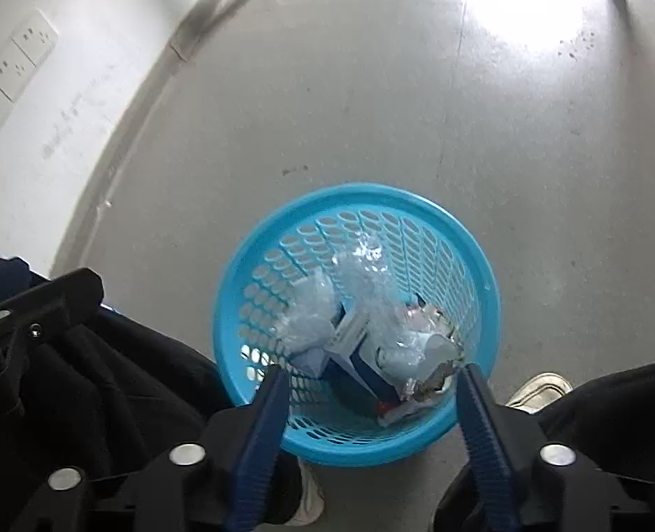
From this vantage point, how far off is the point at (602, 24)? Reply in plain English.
28.1 in.
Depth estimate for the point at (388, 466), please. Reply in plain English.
I'd say 20.9 in.
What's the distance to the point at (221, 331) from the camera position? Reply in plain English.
Maybe 15.5 in.
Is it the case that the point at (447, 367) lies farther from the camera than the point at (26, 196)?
No.
